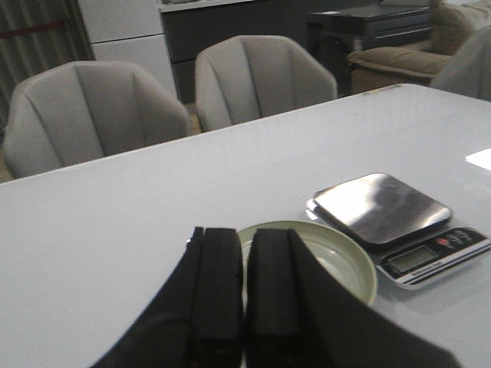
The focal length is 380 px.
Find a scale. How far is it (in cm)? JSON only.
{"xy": [406, 231], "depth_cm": 45.8}
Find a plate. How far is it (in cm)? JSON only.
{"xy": [336, 252], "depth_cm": 47.2}
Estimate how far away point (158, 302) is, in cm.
7.9
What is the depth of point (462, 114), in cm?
86.9
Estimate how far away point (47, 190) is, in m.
0.761
